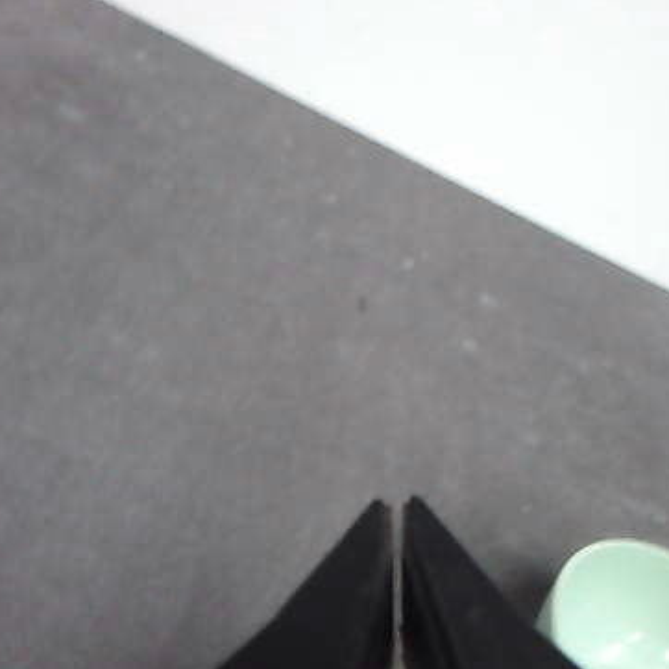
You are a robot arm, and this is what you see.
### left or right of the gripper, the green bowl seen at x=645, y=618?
Right, no doubt.

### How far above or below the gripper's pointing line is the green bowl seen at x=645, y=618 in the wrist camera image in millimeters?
A correction of 175 millimetres down.

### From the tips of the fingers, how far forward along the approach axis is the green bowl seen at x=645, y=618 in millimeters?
Approx. 190 millimetres.

